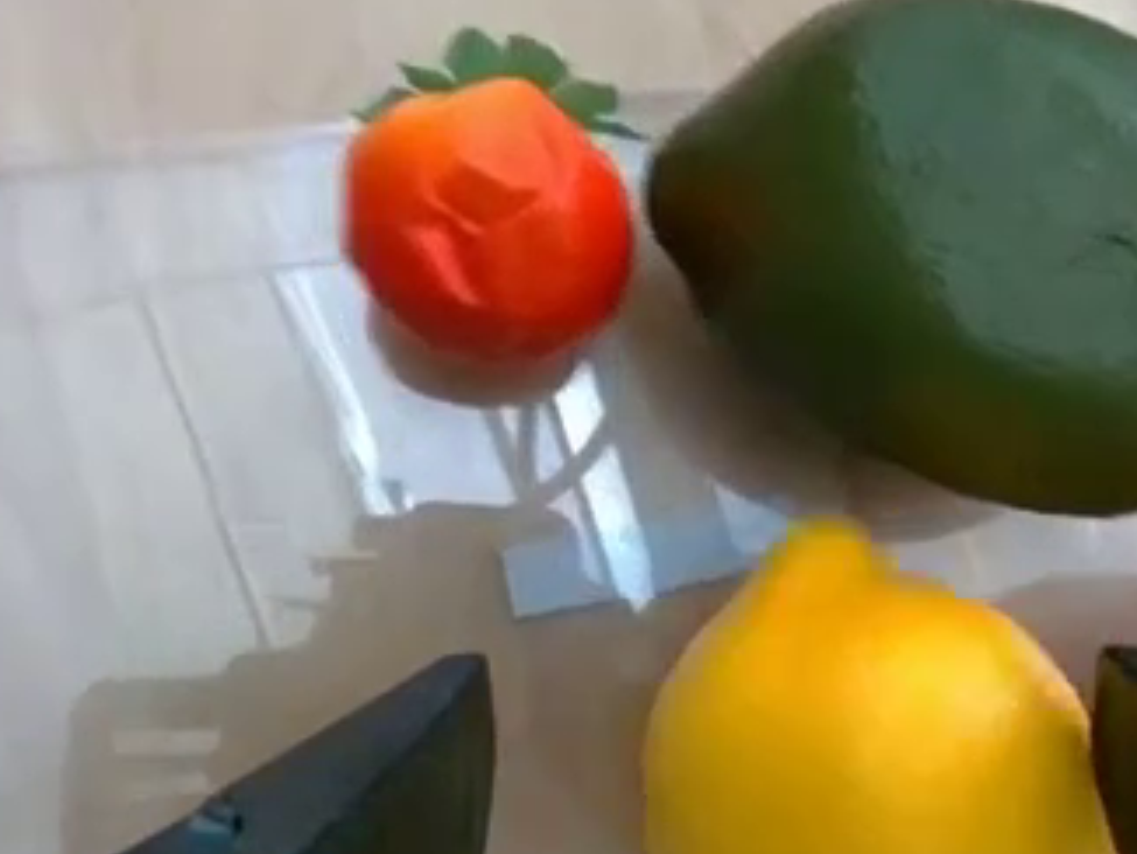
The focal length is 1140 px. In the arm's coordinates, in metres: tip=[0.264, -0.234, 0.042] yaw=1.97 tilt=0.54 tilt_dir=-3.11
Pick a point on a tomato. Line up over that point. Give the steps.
Tomato: pixel (488, 211)
Going straight down, the gripper lands at: (777, 726)
Offset right in the image ≈ -0.028 m
Offset up in the image ≈ 0.052 m
Image right, in the arm's axes = (cos(yaw), sin(yaw)) = (cos(1.97), sin(1.97)) = (-0.389, 0.921)
Image up, in the arm's axes = (-sin(yaw), cos(yaw)) = (-0.921, -0.389)
Move = offset right × image right + offset up × image up = -0.028 × (-0.389, 0.921) + 0.052 × (-0.921, -0.389) = (-0.037, -0.046) m
New position = tip + move = (0.264, -0.234) + (-0.037, -0.046) = (0.227, -0.280) m
Distance to move = √((-0.037)² + (-0.046)²) = 0.059 m
Lined up to begin with (within 0.02 m)? 0.059 ≥ 0.02, so no
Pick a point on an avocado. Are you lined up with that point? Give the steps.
Avocado: pixel (1009, 243)
Going straight down, the gripper lands at: (777, 726)
Offset right in the image ≈ 0.021 m
Offset up in the image ≈ 0.047 m
Image right, in the arm's axes = (cos(yaw), sin(yaw)) = (cos(1.97), sin(1.97)) = (-0.389, 0.921)
Image up, in the arm's axes = (-sin(yaw), cos(yaw)) = (-0.921, -0.389)
Move = offset right × image right + offset up × image up = 0.021 × (-0.389, 0.921) + 0.047 × (-0.921, -0.389) = (-0.051, 0.001) m
New position = tip + move = (0.264, -0.234) + (-0.051, 0.001) = (0.213, -0.233) m
Distance to move = √((-0.051)² + 0.001²) = 0.051 m
Lined up (within 0.02 m)? 0.051 ≥ 0.02, so no
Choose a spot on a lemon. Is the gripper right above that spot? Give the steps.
Lemon: pixel (869, 845)
Going straight down, the gripper lands at: (777, 726)
Offset right in the image ≈ 0.006 m
Offset up in the image ≈ -0.010 m
Image right, in the arm's axes = (cos(yaw), sin(yaw)) = (cos(1.97), sin(1.97)) = (-0.389, 0.921)
Image up, in the arm's axes = (-sin(yaw), cos(yaw)) = (-0.921, -0.389)
Move = offset right × image right + offset up × image up = 0.006 × (-0.389, 0.921) + (-0.010) × (-0.921, -0.389) = (0.007, 0.009) m
New position = tip + move = (0.264, -0.234) + (0.007, 0.009) = (0.271, -0.225) m
Distance to move = √(0.007² + 0.009²) = 0.011 m
Lined up (within 0.02 m)? 0.011 < 0.02, so yes
